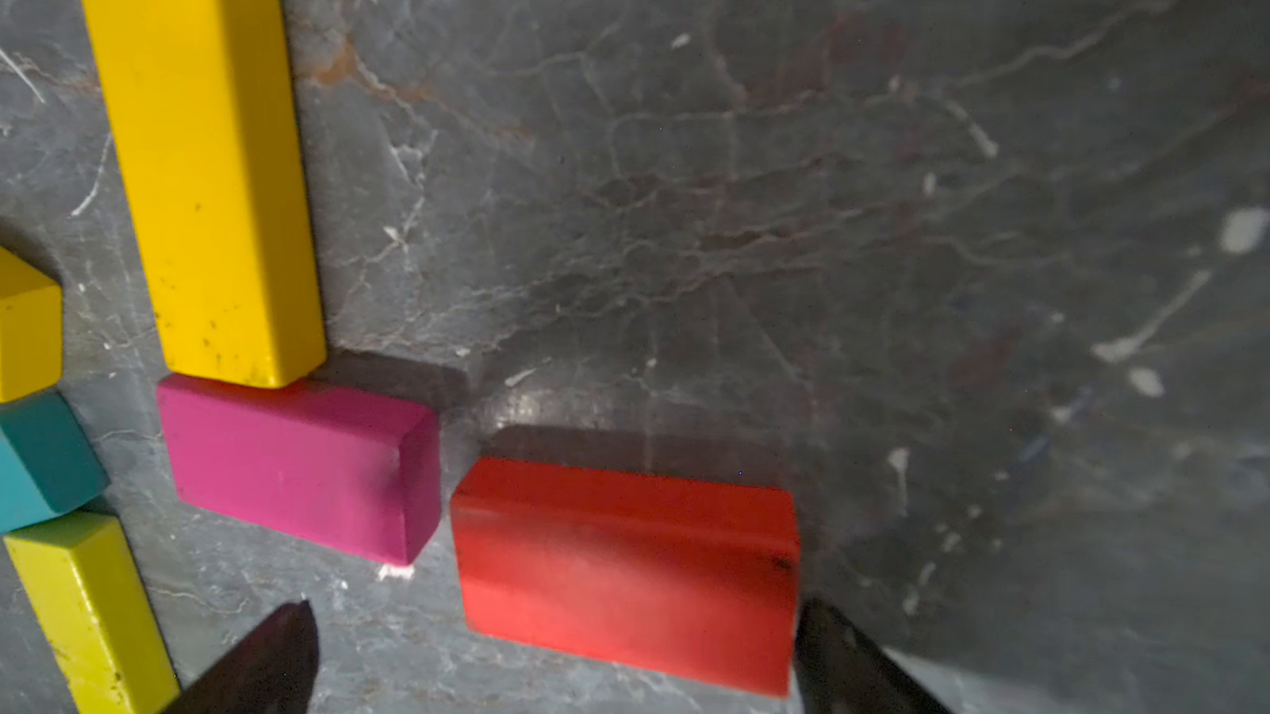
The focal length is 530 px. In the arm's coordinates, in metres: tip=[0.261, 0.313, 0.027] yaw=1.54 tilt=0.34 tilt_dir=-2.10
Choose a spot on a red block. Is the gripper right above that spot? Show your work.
Red block: at (624, 570)
Going straight down, the gripper lands at: (576, 622)
Error right in the picture ≈ 0.009 m
Error up in the picture ≈ 0.012 m
Picture right, in the arm's axes = (cos(yaw), sin(yaw)) = (cos(1.54), sin(1.54)) = (0.031, 1.000)
Picture up, in the arm's axes = (-sin(yaw), cos(yaw)) = (-1.000, 0.031)
Move = error right * picture right + error up * picture up = 0.009 * (0.031, 1.000) + 0.012 * (-1.000, 0.031) = (-0.012, 0.009) m
Goal = tip + move = (0.261, 0.313) + (-0.012, 0.009) = (0.249, 0.322) m
Length of the move = sqrt((-0.012)^2 + 0.009^2) = 0.015 m
Lined up (within 0.02 m)? 0.015 < 0.02, so yes
